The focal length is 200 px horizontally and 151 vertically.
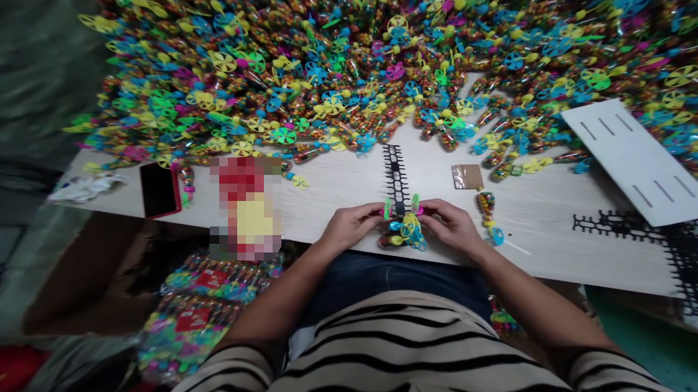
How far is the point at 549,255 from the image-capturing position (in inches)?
12.89

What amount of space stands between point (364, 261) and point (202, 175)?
18.54 inches

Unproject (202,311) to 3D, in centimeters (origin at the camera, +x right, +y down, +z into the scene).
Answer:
(-43.2, 45.7, 66.1)

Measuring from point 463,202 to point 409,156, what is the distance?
0.160m

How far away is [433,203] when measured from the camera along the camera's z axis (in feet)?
0.955

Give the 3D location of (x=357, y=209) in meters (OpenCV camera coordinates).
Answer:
(0.014, 0.026, 0.292)

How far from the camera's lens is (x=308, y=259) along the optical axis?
29.2 centimetres

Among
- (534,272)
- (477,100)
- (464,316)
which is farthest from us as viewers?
(477,100)

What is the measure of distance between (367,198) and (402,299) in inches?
8.91

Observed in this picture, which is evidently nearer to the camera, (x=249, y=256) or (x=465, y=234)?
(x=465, y=234)

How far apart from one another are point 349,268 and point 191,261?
2.125 feet

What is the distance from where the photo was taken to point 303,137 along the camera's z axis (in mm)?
441

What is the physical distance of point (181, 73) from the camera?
0.446 m

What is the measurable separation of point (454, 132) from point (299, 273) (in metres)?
0.442

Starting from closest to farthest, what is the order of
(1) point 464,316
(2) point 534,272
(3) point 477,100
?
1. (1) point 464,316
2. (2) point 534,272
3. (3) point 477,100

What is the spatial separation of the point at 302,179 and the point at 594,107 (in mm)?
602

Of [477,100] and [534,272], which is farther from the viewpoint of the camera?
[477,100]

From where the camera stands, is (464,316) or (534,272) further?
(534,272)

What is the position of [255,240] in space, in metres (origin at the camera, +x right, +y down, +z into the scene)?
(-0.180, 0.115, 0.416)

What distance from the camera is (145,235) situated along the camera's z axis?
1058mm

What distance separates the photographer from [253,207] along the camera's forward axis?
556 mm

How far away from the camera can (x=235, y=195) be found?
0.542 metres

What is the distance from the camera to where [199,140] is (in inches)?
19.12
